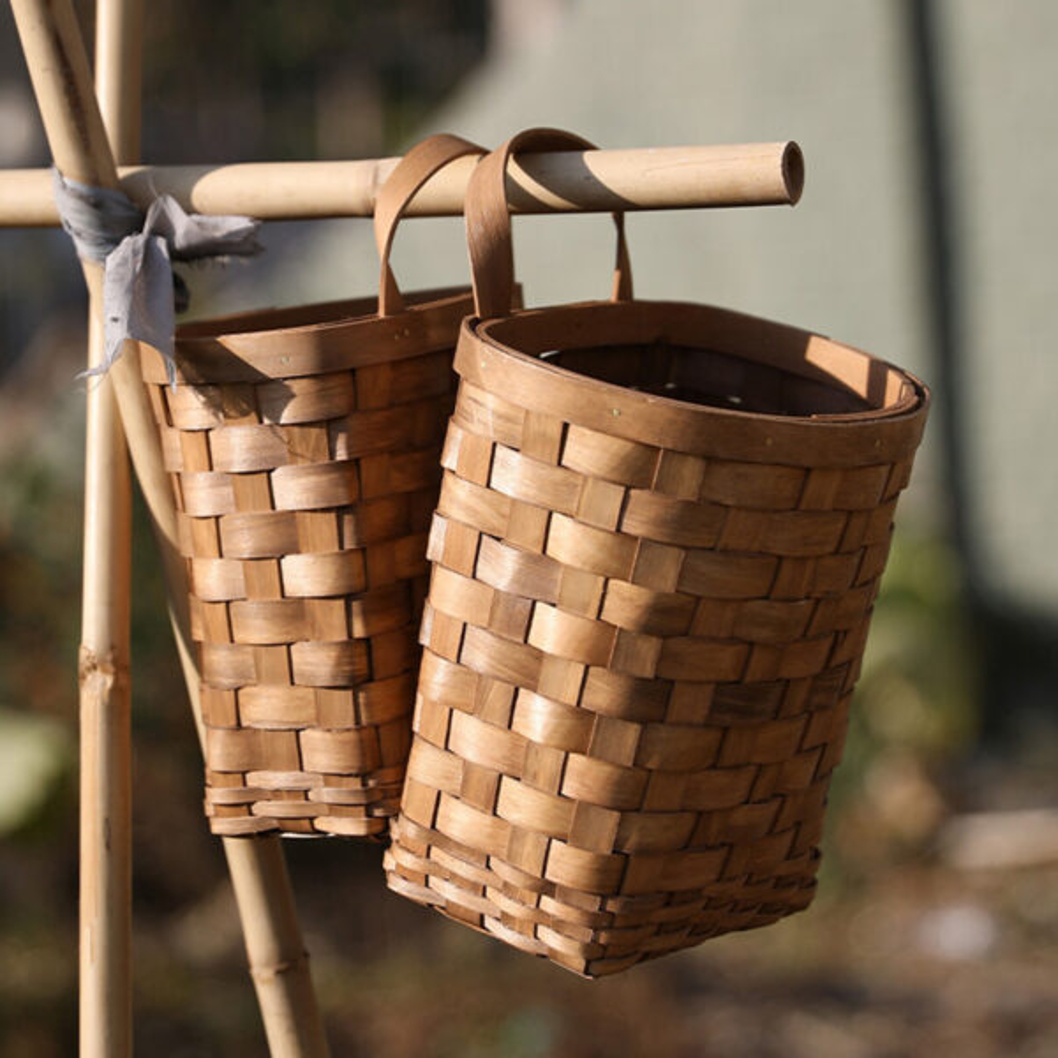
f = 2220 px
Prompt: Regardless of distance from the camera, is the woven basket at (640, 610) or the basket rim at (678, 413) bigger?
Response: The woven basket

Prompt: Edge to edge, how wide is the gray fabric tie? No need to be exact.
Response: 7 cm

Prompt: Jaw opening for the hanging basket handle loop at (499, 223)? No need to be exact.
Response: 6 cm

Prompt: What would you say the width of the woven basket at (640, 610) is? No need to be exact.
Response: 14 cm

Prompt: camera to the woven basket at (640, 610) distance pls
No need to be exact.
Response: 73 cm

